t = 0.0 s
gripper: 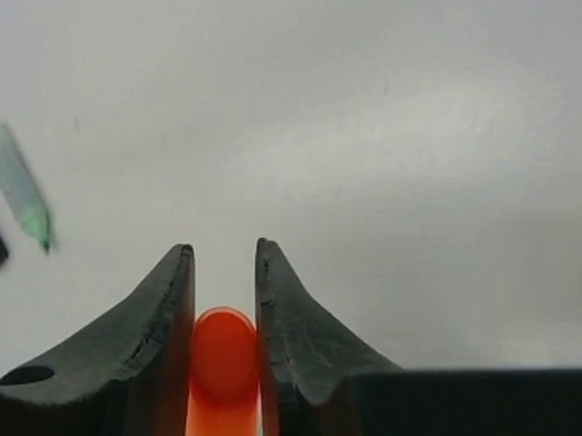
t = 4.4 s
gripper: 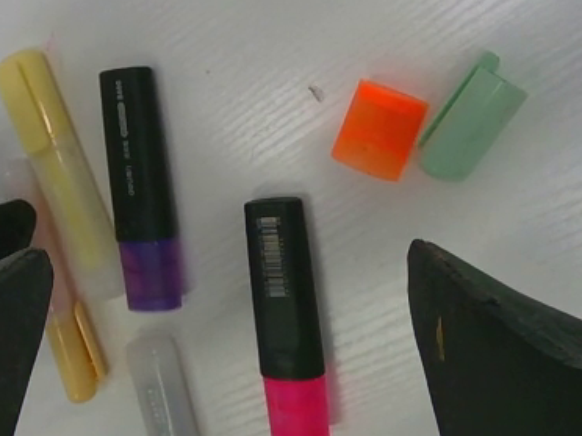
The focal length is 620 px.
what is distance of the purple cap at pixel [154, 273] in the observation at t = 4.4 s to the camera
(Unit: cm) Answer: 26.1 cm
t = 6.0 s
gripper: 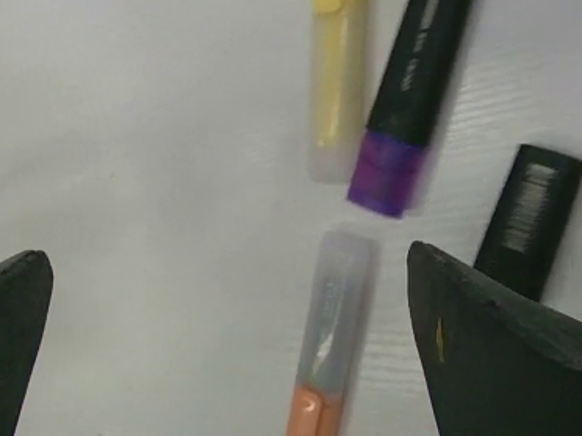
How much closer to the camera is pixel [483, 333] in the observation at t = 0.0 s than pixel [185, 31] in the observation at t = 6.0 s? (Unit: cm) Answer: 4.8 cm
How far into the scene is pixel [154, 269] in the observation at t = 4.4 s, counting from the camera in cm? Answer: 26.0 cm
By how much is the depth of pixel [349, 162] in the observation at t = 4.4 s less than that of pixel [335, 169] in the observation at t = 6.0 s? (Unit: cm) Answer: 4.6 cm
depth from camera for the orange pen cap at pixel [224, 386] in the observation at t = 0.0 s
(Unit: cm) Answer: 12.8 cm
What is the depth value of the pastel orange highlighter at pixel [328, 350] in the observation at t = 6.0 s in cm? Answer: 28.7 cm
